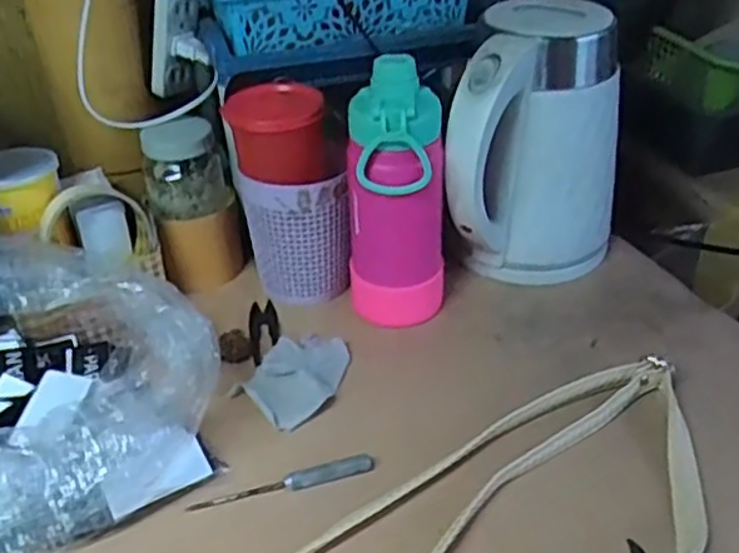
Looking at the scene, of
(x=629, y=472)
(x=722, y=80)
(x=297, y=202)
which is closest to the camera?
(x=629, y=472)

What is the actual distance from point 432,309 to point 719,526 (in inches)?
10.64

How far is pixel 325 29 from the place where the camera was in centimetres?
65.2

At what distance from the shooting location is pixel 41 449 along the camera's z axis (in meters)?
0.436

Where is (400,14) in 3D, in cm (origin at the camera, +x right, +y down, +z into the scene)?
(2.7, -23.2, 67.0)

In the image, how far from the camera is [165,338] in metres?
0.518

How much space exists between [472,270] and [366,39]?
0.223m

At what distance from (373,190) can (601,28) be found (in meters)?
0.224

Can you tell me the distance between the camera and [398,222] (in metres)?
0.581

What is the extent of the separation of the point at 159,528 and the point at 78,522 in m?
0.048

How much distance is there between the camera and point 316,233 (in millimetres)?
613

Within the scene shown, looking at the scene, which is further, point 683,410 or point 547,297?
point 547,297

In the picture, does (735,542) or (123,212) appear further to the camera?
(123,212)

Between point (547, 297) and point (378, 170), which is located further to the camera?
point (547, 297)

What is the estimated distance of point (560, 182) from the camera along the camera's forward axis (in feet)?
2.041

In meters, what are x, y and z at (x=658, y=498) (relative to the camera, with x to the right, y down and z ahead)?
(0.182, 0.140, 0.476)

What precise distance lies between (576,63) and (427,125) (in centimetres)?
15.0

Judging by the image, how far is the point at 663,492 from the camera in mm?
479

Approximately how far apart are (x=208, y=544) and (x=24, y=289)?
0.734 ft

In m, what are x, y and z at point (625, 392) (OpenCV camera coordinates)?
(0.182, 0.082, 0.539)

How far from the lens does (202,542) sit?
461mm

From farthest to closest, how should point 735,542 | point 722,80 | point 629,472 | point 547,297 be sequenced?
point 722,80 → point 547,297 → point 629,472 → point 735,542

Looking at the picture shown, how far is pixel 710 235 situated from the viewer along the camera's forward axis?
2.698 feet
